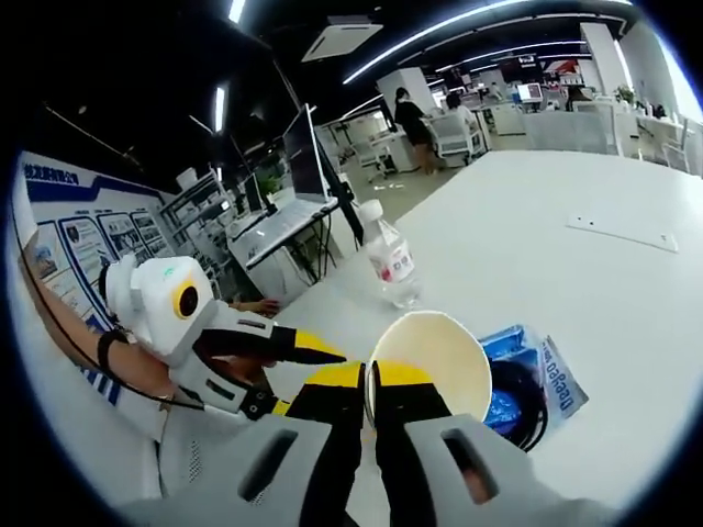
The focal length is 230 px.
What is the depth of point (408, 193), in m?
3.09
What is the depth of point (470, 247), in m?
0.41
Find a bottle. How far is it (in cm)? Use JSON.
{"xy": [387, 247], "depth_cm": 30.4}
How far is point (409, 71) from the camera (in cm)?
416.3
